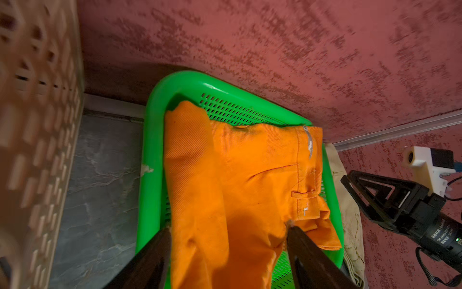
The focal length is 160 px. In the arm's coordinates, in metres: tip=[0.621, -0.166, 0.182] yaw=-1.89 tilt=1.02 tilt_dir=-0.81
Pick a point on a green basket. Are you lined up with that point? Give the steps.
Green basket: at (231, 105)
Where the gripper would land if lowered straight down: (186, 228)
Error right in the picture ≈ 0.066 m
Error up in the picture ≈ 0.154 m
Picture right, in the arm's axes = (cos(yaw), sin(yaw)) = (cos(-1.89), sin(-1.89)) = (-0.314, -0.949)
Picture up, in the arm's axes = (-sin(yaw), cos(yaw)) = (0.949, -0.314)
Move = error right × picture right + error up × picture up = 0.066 × (-0.314, -0.949) + 0.154 × (0.949, -0.314) = (0.125, -0.111) m
New position = tip + move = (0.621, -0.166) + (0.125, -0.111) = (0.746, -0.277) m
Length of the move = √(0.125² + (-0.111)²) = 0.167 m
Lined up (within 0.02 m)? 0.167 ≥ 0.02, so no
